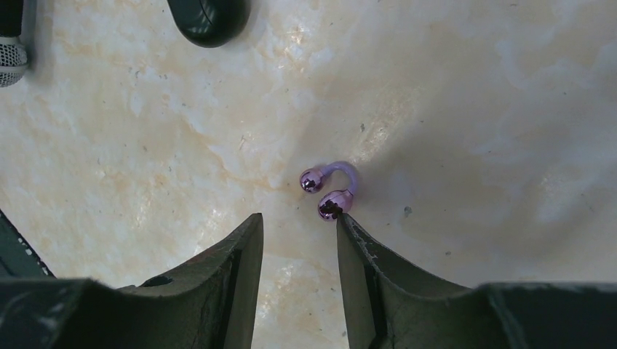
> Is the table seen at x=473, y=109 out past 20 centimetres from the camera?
no
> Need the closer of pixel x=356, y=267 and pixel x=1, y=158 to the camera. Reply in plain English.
pixel x=356, y=267
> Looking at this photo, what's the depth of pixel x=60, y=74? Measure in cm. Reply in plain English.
Its depth is about 25.1 centimetres.
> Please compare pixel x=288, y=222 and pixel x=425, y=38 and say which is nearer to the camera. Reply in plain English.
Pixel x=425, y=38, I think.
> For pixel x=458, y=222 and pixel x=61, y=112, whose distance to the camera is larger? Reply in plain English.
pixel x=61, y=112
